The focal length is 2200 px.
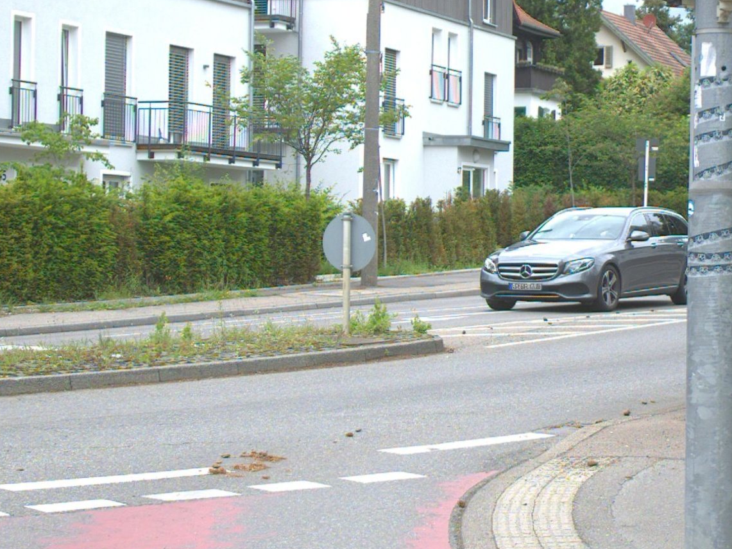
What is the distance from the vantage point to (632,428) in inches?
574

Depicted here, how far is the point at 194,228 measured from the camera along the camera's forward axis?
36596 millimetres

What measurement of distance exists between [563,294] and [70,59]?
17.8 meters

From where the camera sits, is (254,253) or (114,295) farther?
(254,253)

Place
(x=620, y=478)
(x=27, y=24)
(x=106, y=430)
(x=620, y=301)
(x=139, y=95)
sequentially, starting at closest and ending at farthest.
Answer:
1. (x=620, y=478)
2. (x=106, y=430)
3. (x=620, y=301)
4. (x=27, y=24)
5. (x=139, y=95)

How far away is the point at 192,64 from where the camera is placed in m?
50.7

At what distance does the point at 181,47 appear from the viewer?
49.9 m

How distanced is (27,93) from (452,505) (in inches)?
1322

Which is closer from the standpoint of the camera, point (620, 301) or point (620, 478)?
point (620, 478)

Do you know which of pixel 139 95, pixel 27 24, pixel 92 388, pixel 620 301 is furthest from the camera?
pixel 139 95

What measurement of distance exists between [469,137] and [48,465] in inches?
1968

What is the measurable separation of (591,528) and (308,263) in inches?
1145

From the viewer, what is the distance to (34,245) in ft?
109

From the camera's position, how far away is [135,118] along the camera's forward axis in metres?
48.3

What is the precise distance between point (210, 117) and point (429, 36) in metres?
12.0

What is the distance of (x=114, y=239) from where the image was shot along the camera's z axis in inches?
1366

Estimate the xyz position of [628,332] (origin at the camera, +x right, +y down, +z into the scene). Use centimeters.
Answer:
(310, 68, 2595)

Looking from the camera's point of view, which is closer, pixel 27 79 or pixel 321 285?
pixel 321 285

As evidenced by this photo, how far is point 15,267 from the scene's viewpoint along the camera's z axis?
32913 mm

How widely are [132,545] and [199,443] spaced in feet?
13.4

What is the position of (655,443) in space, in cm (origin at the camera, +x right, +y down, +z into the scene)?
(183, 106, 1391)

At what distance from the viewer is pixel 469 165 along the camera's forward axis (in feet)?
205

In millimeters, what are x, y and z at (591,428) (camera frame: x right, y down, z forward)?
(1604, 1085, 15622)
